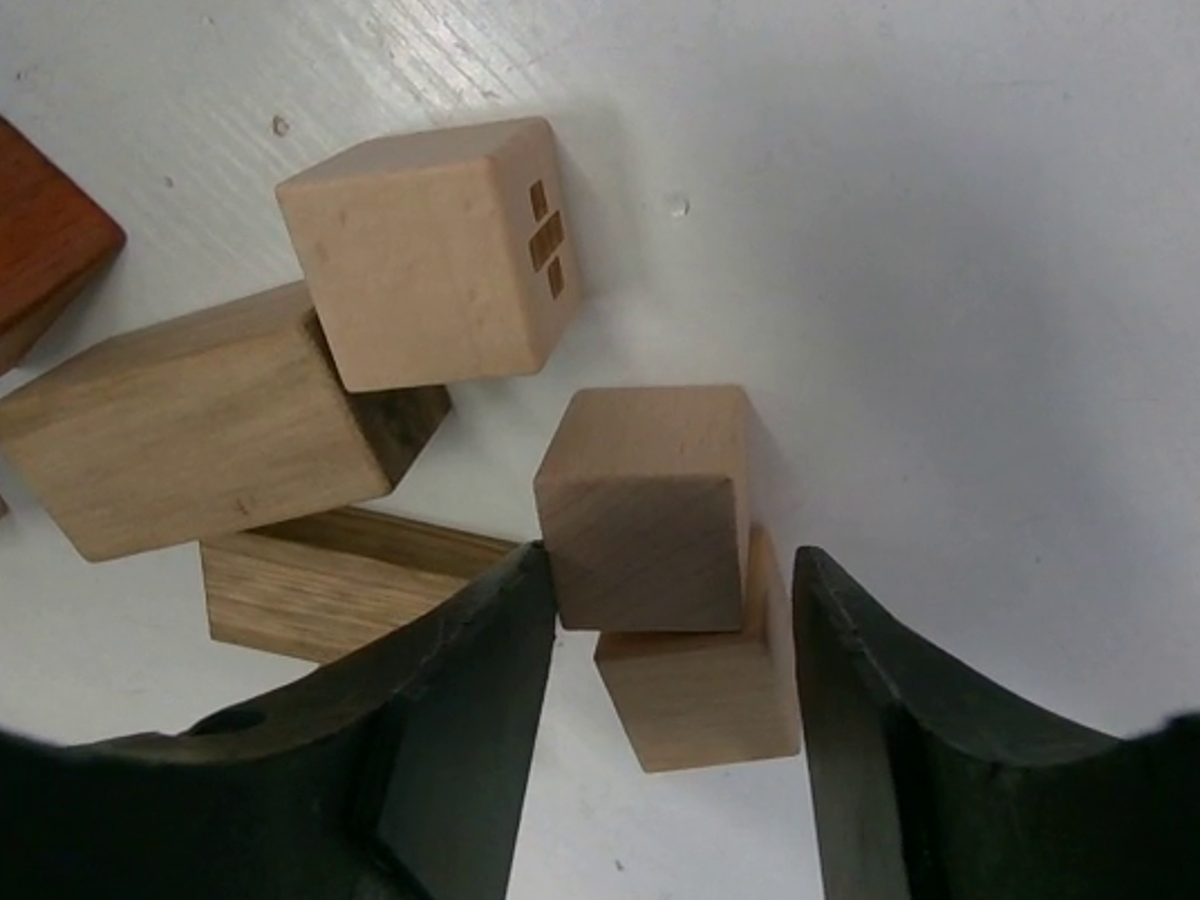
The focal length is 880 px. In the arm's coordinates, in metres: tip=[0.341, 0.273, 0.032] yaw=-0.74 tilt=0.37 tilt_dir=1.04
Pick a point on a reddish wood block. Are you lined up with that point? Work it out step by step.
Reddish wood block: at (41, 236)
Spot straight below the gripper: (671, 563)
Gap right in the image ≈ -0.102 m
Gap up in the image ≈ 0.051 m
Image right, in the arm's axes = (cos(yaw), sin(yaw)) = (cos(-0.74), sin(-0.74)) = (0.738, -0.674)
Image up, in the arm's axes = (-sin(yaw), cos(yaw)) = (0.674, 0.738)
Move = gap right × image right + gap up × image up = -0.102 × (0.738, -0.674) + 0.051 × (0.674, 0.738) = (-0.041, 0.106) m
New position = tip + move = (0.341, 0.273) + (-0.041, 0.106) = (0.300, 0.379) m
Length of the move = √((-0.041)² + 0.106²) = 0.114 m
Lined up (within 0.02 m)? 0.114 ≥ 0.02, so no
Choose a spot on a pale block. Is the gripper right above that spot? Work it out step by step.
Pale block: at (433, 245)
Spot straight below the gripper: (671, 563)
Gap right in the image ≈ -0.028 m
Gap up in the image ≈ 0.057 m
Image right, in the arm's axes = (cos(yaw), sin(yaw)) = (cos(-0.74), sin(-0.74)) = (0.738, -0.674)
Image up, in the arm's axes = (-sin(yaw), cos(yaw)) = (0.674, 0.738)
Move = gap right × image right + gap up × image up = -0.028 × (0.738, -0.674) + 0.057 × (0.674, 0.738) = (0.018, 0.061) m
New position = tip + move = (0.341, 0.273) + (0.018, 0.061) = (0.359, 0.334) m
Length of the move = √(0.018² + 0.061²) = 0.064 m
Lined up (within 0.02 m)? 0.064 ≥ 0.02, so no
